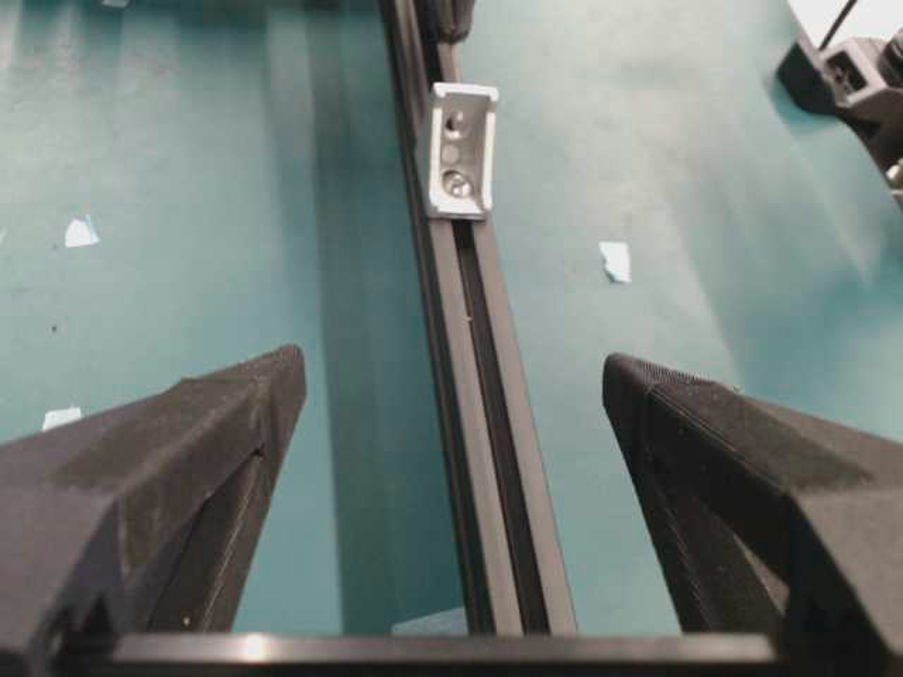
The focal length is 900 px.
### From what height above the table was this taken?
22.4 centimeters

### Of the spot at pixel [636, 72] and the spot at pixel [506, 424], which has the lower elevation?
the spot at pixel [636, 72]

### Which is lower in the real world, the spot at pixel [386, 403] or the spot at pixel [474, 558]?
the spot at pixel [386, 403]

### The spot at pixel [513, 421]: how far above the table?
3.6 centimeters

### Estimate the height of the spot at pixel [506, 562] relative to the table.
3.5 centimeters

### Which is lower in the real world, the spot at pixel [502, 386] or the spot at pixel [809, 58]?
the spot at pixel [809, 58]

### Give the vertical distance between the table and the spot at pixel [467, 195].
4.0 centimeters

